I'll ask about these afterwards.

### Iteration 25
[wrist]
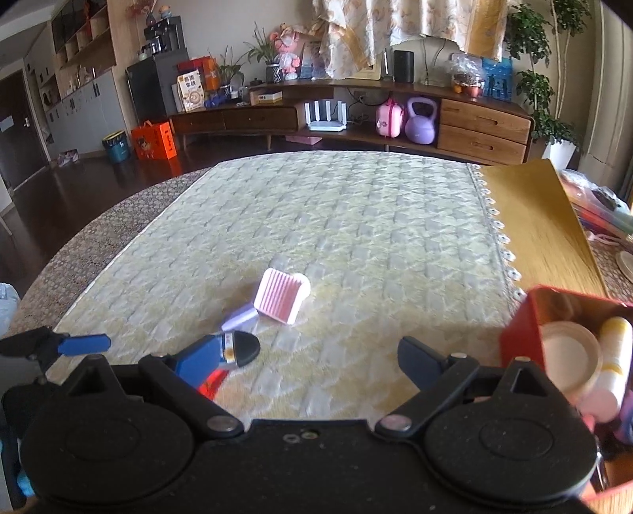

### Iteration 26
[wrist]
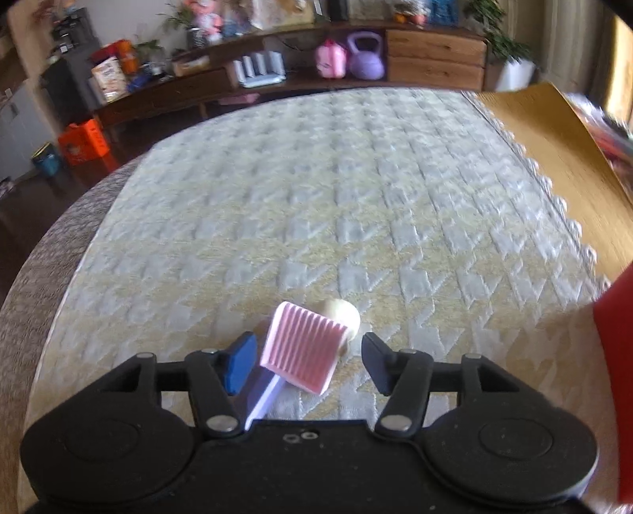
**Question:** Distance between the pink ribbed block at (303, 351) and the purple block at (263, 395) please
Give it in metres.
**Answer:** about 0.03 metres

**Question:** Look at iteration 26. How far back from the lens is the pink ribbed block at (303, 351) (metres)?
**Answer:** about 0.13 metres

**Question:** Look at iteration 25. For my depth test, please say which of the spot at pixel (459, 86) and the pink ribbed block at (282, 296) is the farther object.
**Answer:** the spot at pixel (459, 86)

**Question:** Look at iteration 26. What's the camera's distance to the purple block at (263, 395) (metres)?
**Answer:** about 0.13 metres

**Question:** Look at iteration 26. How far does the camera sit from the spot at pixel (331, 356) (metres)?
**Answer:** about 0.13 metres

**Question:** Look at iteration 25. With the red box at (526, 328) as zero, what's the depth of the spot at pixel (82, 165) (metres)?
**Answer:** about 2.46 metres

